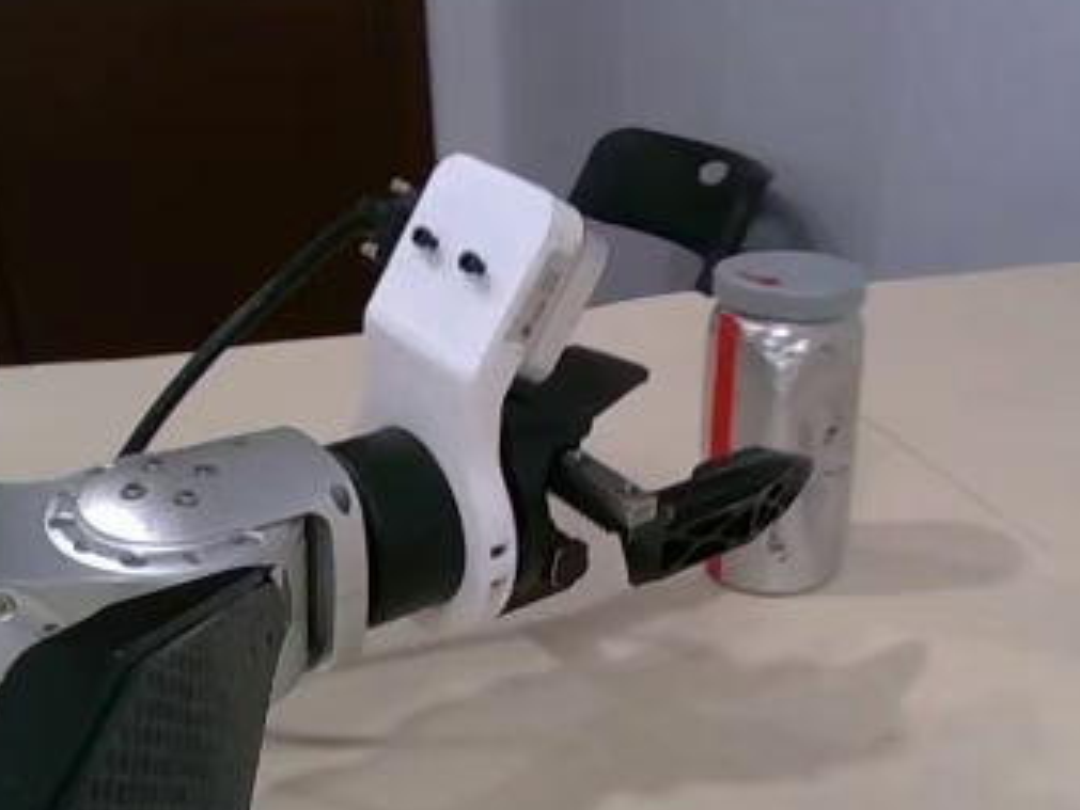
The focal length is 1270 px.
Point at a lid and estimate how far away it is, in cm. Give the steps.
Pixel: (789, 286)
Endpoints: (713, 286), (866, 286)
Size in pixels = 866 − 713 = 153 px
True size ≈ 4.9 cm
Distance from the camera = focal length × true size / size in pixels = 1270 × 4.9 / 153 = 40.7 cm
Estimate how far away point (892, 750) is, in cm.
35.6
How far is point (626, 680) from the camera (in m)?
0.385
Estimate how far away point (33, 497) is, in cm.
26.8
